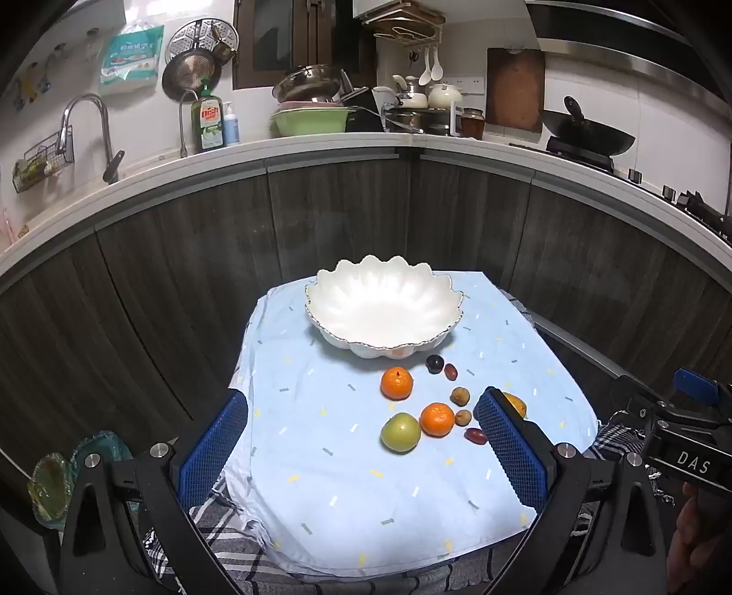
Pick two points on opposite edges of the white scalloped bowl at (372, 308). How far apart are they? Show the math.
Physical size ~ 26.8 cm
Opposite edges: (305, 304), (460, 309)
Size in the image = sqrt((460 - 305)**2 + (309 - 304)**2) = 155 px
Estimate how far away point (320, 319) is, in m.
0.481
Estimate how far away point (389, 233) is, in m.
0.836
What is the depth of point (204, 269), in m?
0.538
